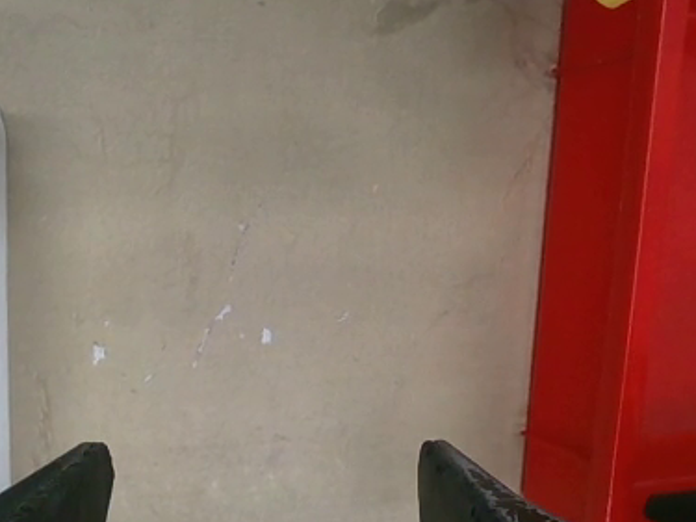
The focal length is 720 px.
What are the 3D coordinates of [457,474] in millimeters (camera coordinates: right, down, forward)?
(18, 35, 118)

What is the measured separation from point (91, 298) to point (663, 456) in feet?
1.094

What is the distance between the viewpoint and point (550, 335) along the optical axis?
36.3 cm

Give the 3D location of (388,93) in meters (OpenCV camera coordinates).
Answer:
(0.017, -0.073, 0.330)

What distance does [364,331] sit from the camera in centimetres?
33.3

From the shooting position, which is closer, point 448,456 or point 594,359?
point 448,456

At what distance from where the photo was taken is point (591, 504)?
1.033 ft

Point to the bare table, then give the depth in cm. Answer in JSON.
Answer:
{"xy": [266, 480], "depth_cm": 31.7}

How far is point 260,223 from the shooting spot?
1.012ft

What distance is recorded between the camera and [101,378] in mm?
284

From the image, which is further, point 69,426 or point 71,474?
point 69,426

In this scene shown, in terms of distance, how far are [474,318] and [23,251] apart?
0.682 feet

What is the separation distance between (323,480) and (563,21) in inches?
9.73

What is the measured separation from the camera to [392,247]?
336mm

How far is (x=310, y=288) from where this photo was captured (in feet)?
1.050

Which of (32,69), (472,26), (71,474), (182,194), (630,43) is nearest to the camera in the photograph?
(71,474)

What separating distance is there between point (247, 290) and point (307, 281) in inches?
1.09

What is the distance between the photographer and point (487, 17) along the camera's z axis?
0.349 m
